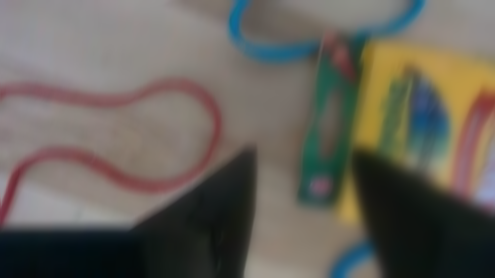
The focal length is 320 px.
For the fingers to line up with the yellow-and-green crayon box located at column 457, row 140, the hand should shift 6 cm right.
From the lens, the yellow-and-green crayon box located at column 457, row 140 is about 13 cm away.
